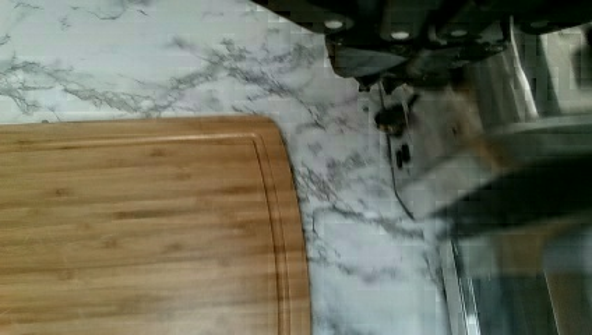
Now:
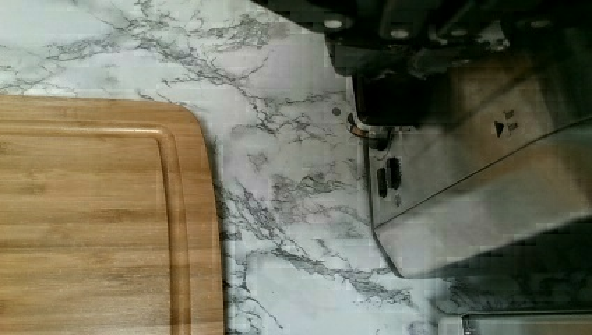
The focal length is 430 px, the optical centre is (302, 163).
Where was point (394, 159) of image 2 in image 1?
[405, 146]
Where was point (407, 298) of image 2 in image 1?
[420, 235]
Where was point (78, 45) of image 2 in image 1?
[189, 77]
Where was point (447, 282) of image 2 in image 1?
[446, 223]
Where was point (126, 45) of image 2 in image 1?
[220, 74]
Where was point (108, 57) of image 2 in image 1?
[210, 84]
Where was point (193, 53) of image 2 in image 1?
[264, 76]
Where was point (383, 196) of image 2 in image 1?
[400, 167]
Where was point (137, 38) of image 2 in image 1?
[226, 68]
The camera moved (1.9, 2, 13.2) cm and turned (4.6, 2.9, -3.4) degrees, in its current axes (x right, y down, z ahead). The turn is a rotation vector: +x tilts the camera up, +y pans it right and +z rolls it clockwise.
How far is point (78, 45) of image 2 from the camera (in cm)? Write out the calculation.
Same point in image 1: (189, 77)
Lens distortion: small
Without the rotation = (189, 77) rotated by (-4.6, -2.9, 3.4) degrees = (171, 104)
Parallax in x = 171 − 78 = 93 px
Pixels from centre = 171 − 302 = -131 px
Depth = (focal length × move right − pixels from centre × move ahead) / parallax = (430 × 1.9 − (-131) × 13.2) / 93 = (817 − (-1729.2)) / 93 = 2546.2 / 93 = 27.4 cm
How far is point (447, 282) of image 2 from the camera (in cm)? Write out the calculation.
Same point in image 1: (446, 223)
Lens distortion: small
Without the rotation = (446, 223) rotated by (-4.6, -2.9, 3.4) degrees = (419, 265)
Parallax in x = 419 − 447 = -28 px
Pixels from centre = 419 − 302 = 117 px
Depth = (focal length × move right − pixels from centre × move ahead) / parallax = (430 × 1.9 − 117 × 13.2) / (-28) = (817 − 1544.4) / (-28) = -727.4 / (-28) = 26.0 cm
